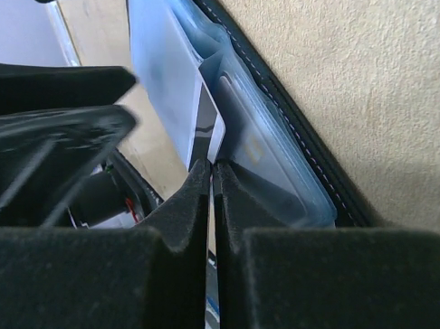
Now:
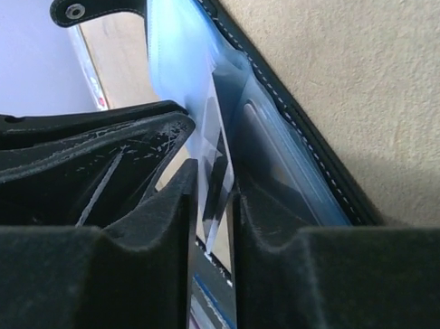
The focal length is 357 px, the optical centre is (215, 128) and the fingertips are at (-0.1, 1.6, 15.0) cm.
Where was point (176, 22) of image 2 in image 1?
out of view
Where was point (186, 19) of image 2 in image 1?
out of view
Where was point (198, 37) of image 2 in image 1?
[176, 12]
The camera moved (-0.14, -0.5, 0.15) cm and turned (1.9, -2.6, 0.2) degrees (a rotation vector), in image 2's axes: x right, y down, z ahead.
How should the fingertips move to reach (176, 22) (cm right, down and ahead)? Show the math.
Match in image 1: out of view, so can't triangulate
Estimated depth ≈ 14.8 cm
Right of the camera = (x - centre x) × depth / focal length = (176 - 215) × 14.8 / 357 = -1.6 cm
Down from the camera = (y - centre y) × depth / focal length = (22 - 128) × 14.8 / 357 = -4.4 cm
From the fingertips = (right, down, depth) - fingertips = (-1.6, -4.4, 14.8) - (-0.1, 1.6, 15.0) = (-1.5, -6.0, -0.2) cm
Between the fingers? no
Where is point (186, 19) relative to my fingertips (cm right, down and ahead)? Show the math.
Match in image 1: out of view, so can't triangulate
Estimated depth ≈ 13.9 cm
Right of the camera = (x - centre x) × depth / focal length = (186 - 215) × 13.9 / 357 = -1.1 cm
Down from the camera = (y - centre y) × depth / focal length = (19 - 128) × 13.9 / 357 = -4.2 cm
From the fingertips = (right, down, depth) - fingertips = (-1.1, -4.2, 13.9) - (-0.1, 1.6, 15.0) = (-1.0, -5.8, -1.1) cm
Between the fingers? no
